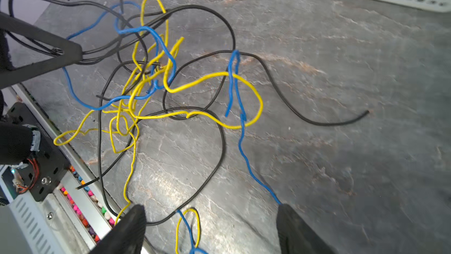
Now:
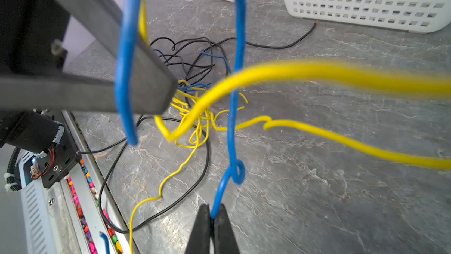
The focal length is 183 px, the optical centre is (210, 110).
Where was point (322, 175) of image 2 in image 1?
[331, 173]
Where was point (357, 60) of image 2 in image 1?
[366, 44]
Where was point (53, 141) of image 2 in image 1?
[32, 149]
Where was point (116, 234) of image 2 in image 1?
hidden
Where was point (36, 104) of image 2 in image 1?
moved
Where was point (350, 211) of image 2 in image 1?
[356, 206]
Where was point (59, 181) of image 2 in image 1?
[52, 193]
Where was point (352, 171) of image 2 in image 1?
[358, 168]
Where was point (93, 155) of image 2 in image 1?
[85, 162]
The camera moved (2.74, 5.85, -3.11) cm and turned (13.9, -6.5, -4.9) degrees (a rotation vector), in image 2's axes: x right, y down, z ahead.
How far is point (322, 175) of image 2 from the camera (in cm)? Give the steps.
Match in image 1: (331, 173)
Lens distortion: small
Without the rotation = (331, 173) rotated by (-13.9, 6.5, 4.9) degrees = (375, 252)
Shift in y = 252 − 175 = 77 px
Pixels from centre = 252 − 110 = 142 px
Depth = (focal length × move down − pixels from centre × move ahead) / shift = (183 × 5.85 − 142 × (-3.11)) / 77 = (1070.55 − (-441.62)) / 77 = 1512.17 / 77 = 19.6 cm
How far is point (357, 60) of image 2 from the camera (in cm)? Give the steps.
Match in image 1: (366, 44)
Lens distortion: small, but non-square pixels can throw off triangulation
Depth ≈ 24.8 cm
